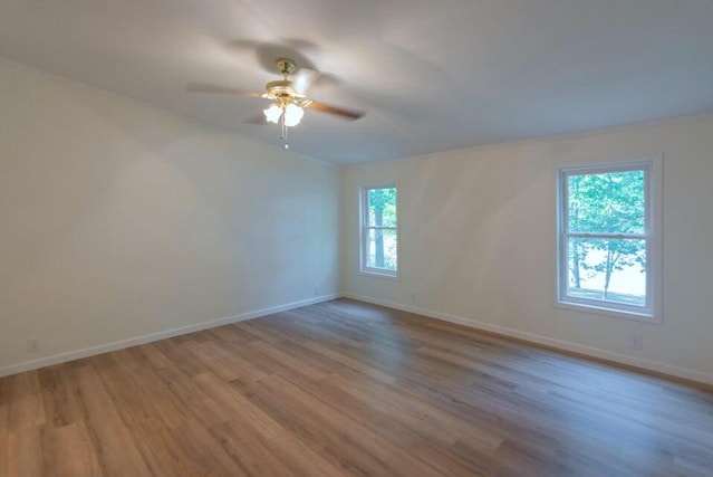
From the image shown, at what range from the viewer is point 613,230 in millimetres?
3484

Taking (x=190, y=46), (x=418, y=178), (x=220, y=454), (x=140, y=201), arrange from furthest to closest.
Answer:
1. (x=418, y=178)
2. (x=140, y=201)
3. (x=190, y=46)
4. (x=220, y=454)

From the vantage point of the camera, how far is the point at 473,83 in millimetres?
2780

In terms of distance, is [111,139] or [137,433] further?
[111,139]

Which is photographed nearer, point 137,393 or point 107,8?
point 107,8

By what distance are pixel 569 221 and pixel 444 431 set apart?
8.81 ft

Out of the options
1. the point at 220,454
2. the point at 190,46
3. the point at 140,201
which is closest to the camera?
the point at 220,454

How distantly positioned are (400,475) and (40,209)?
13.0 feet

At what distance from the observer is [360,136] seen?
4445 mm

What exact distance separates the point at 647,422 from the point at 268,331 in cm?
374

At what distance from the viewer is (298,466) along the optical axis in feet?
6.63

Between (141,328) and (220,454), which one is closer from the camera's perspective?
(220,454)

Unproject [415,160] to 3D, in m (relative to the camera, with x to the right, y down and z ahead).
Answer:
(0.86, -1.14, 5.04)

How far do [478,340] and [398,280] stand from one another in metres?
1.65

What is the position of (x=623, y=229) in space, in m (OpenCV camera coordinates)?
(2.64, -0.09, 3.42)

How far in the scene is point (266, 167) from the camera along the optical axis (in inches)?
200

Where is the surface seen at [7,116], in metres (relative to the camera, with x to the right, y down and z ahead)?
(-3.22, -1.12, 3.20)

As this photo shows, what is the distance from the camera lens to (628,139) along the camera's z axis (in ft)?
10.7

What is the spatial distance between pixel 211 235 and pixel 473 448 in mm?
3818

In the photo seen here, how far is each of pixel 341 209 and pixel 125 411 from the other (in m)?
4.26

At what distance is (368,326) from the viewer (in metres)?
4.55

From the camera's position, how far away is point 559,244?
12.4 feet

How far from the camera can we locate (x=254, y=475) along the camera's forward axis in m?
1.95
